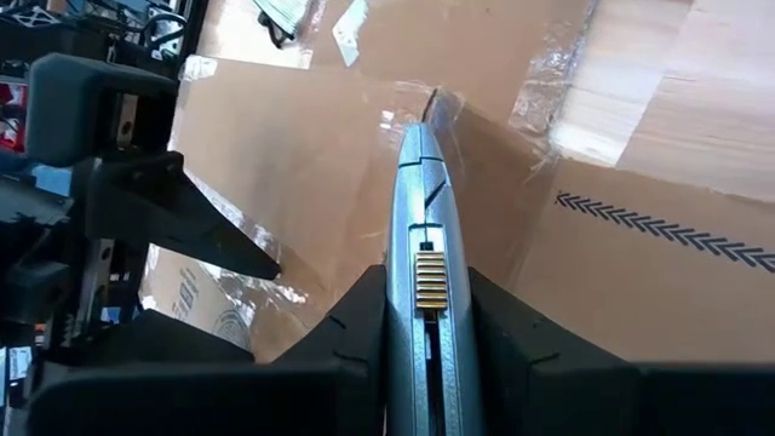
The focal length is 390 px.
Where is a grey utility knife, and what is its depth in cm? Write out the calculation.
Location: (419, 218)
Edges: (386, 278), (469, 278)
Span in the image = 469 - 386 = 83 px
Physical span ~ 1.7 cm
Distance from the camera = focal length * physical span / span in the image = 390 * 1.7 / 83 = 8.0 cm
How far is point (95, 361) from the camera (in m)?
0.18
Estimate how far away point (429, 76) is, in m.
0.24
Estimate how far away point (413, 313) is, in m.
0.08
